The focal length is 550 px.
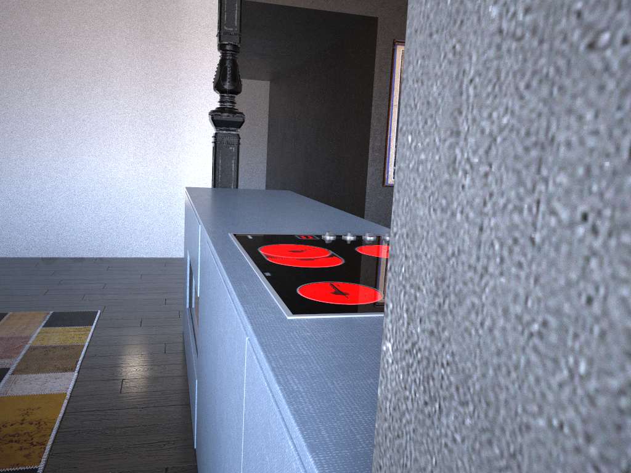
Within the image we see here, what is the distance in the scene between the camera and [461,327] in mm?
192

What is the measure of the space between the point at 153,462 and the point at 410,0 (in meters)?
1.94

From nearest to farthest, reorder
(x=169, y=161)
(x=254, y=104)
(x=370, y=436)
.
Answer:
(x=370, y=436)
(x=169, y=161)
(x=254, y=104)

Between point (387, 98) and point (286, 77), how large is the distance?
4.29m

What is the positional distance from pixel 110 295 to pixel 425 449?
3.94m

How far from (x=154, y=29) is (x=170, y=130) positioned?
89 centimetres

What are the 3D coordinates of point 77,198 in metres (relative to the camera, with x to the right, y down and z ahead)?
(-2.15, -0.37, 4.94)

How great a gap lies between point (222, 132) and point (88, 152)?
7.16 feet

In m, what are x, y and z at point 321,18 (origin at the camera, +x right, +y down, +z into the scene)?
(0.06, -2.26, 5.57)

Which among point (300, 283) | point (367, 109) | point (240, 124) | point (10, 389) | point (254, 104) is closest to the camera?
point (300, 283)

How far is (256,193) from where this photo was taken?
2.90 meters

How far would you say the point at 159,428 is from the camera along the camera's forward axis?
2089 millimetres

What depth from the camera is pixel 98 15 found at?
15.5 ft

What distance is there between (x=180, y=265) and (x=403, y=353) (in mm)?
4867

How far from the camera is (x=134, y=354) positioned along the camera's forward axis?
281 centimetres

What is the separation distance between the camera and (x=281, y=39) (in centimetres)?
674

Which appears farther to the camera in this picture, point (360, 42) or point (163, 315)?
point (360, 42)

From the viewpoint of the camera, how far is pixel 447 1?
204mm

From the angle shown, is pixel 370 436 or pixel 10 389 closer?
pixel 370 436

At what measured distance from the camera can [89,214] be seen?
4.99 metres

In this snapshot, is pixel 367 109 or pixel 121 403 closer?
pixel 121 403

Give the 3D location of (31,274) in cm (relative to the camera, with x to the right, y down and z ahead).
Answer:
(-224, 27, 431)

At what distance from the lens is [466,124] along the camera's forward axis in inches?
7.5
